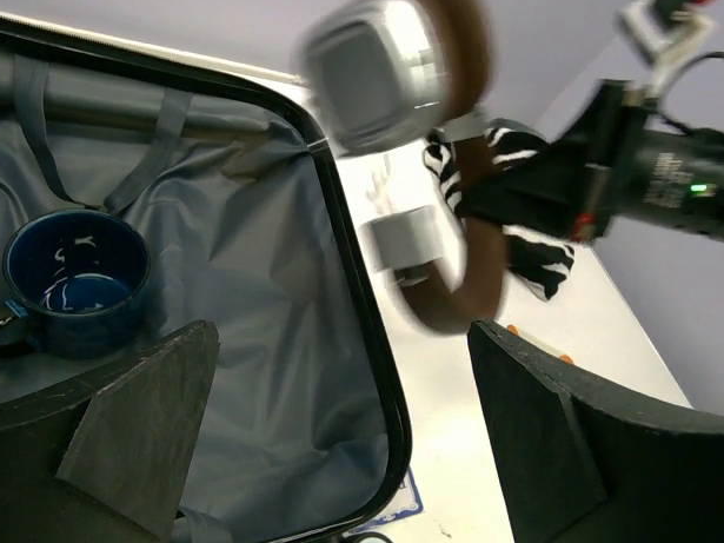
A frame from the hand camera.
Query: what's the real distance the spot at 696,40 to the spot at 455,246
Tell me briefly.
Result: Somewhere around 41.7 centimetres.
Query: Camera distance of the blue mug? Tell me briefly.
Result: Its depth is about 37.5 centimetres.
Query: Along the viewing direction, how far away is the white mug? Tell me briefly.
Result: There isn't a white mug in this view.
Query: What depth does the camera see the spot at 542,139 at? Tell me briefly.
Result: Close to 77.2 centimetres.
